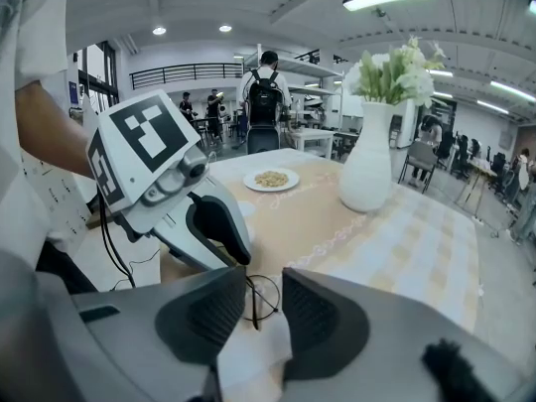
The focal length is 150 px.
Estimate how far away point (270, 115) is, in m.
1.309
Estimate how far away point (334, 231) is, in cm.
23.5
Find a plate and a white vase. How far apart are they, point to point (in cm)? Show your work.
Plate: at (294, 179), depth ≈ 40.1 cm
White vase: at (366, 174), depth ≈ 23.5 cm
Gap across the image ≈ 10.3 cm
Depth gap = 40.1 - 23.5 = 16.6 cm
Total distance = √(gap across the image² + depth gap²) = √(10.3² + 16.6²) = 19.5 cm
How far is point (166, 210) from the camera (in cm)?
11.9
